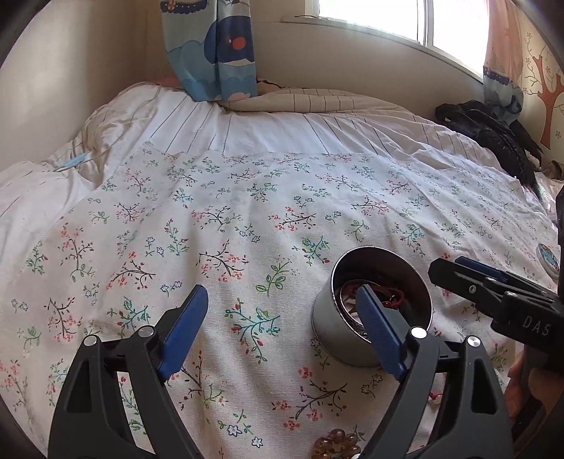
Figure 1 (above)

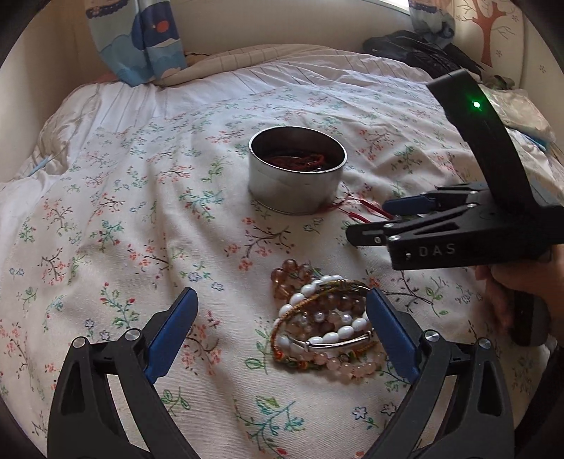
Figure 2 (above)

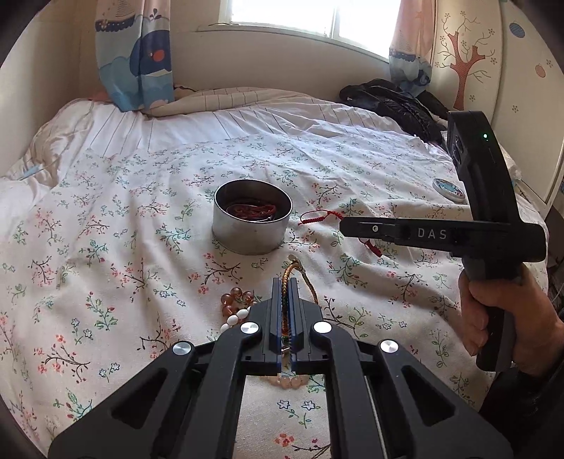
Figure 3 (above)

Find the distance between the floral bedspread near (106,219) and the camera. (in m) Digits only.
0.247

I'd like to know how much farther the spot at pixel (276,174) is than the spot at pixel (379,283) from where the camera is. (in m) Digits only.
0.149

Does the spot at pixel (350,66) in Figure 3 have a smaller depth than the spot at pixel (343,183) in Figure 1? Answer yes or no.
No

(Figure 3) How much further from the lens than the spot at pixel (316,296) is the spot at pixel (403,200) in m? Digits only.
0.104

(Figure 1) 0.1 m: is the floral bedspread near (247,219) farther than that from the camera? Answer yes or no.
Yes

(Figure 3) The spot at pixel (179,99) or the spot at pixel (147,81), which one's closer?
spot at pixel (147,81)

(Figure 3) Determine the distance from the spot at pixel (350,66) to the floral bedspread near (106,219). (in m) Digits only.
1.397

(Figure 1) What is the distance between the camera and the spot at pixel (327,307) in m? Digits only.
0.148

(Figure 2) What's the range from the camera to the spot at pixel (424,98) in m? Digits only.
0.441

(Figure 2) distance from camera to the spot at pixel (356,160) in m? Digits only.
0.259

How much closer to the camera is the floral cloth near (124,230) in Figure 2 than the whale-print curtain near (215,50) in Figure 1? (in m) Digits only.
0.359

